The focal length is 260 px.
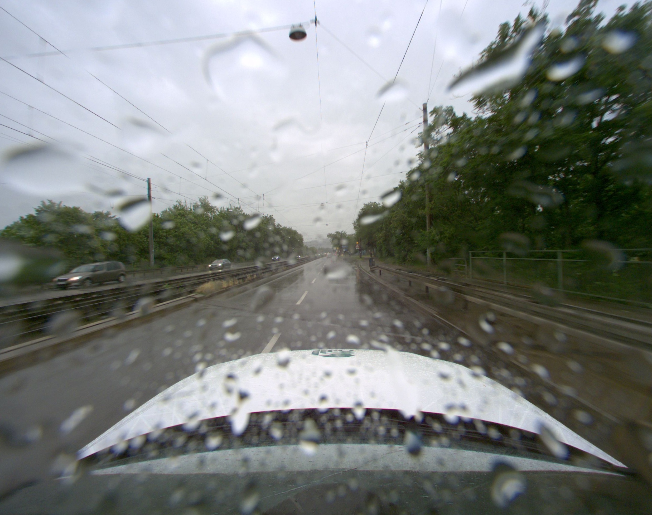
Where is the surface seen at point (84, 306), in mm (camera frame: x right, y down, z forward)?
(-6998, 1393, 7553)

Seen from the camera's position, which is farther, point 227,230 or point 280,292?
point 227,230

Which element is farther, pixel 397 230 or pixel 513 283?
pixel 397 230

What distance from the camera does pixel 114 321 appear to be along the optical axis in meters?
5.66

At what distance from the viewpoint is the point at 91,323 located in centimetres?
565

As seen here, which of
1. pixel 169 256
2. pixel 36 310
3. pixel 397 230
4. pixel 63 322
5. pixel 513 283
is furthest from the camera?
pixel 169 256

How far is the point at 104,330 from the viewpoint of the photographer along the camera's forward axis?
5.29 m

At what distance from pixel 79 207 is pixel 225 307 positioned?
1218 inches

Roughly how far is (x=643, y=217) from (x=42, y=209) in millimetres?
43704

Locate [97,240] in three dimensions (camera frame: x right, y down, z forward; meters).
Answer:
(-24.05, -1.78, 27.28)

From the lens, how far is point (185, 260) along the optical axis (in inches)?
1602

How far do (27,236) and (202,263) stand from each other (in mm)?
22234

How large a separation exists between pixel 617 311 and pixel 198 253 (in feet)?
161

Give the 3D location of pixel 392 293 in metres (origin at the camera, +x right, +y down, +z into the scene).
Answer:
(2.56, 1.37, 9.83)

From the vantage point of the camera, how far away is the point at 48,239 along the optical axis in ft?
81.6

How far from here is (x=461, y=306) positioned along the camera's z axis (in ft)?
21.6

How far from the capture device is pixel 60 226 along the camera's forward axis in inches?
1046

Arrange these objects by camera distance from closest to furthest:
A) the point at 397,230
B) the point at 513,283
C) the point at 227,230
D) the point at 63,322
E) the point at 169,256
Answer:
the point at 63,322 → the point at 513,283 → the point at 397,230 → the point at 169,256 → the point at 227,230

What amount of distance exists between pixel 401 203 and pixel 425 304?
72.4 feet

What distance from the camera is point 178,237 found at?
40792mm

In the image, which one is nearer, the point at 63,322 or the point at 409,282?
the point at 63,322

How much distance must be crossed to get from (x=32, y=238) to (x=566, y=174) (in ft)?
141

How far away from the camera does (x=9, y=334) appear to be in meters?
5.65
